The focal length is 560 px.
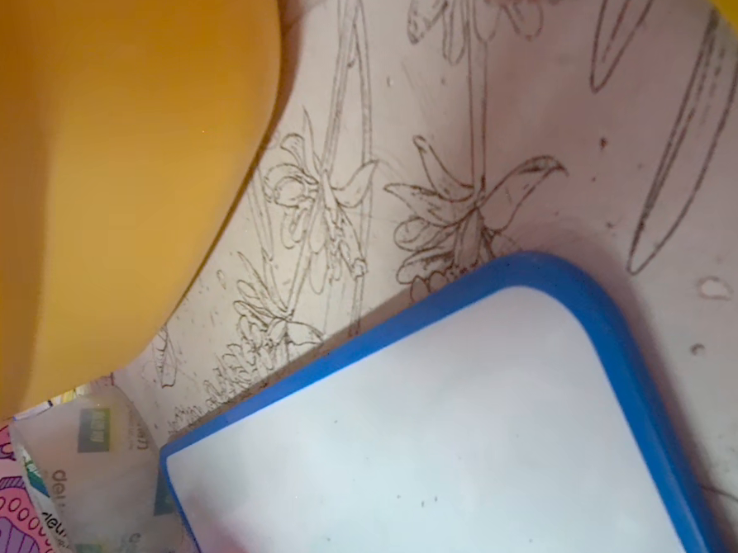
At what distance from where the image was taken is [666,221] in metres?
0.082

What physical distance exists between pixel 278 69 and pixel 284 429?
0.121 m

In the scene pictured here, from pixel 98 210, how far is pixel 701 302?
125 mm

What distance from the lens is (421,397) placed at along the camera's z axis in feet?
0.474

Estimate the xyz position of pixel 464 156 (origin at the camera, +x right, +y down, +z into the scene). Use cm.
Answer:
(2.0, -2.3, 11.3)

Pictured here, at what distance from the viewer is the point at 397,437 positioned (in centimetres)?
15.8

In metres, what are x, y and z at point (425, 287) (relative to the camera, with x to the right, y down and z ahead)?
(0.014, 0.002, 0.133)

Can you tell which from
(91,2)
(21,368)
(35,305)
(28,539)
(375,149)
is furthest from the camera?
(28,539)

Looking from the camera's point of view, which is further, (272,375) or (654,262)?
(272,375)

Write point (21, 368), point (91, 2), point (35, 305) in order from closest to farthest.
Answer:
point (91, 2), point (35, 305), point (21, 368)

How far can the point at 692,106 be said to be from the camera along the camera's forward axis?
7.5 centimetres

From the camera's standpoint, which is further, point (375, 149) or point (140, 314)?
point (140, 314)

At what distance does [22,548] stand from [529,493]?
811 mm

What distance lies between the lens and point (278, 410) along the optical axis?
0.696ft

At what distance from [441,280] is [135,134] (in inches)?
2.63

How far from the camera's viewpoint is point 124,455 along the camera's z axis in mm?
344

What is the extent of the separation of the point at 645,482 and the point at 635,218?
0.157 feet

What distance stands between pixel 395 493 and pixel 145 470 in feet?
0.735

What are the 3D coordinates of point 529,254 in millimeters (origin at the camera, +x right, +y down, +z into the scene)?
(32, -4, 105)

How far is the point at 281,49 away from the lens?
15.3cm

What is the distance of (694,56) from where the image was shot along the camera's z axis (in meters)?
0.073

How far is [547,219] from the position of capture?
0.329 ft

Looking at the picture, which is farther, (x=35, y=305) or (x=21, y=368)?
(x=21, y=368)
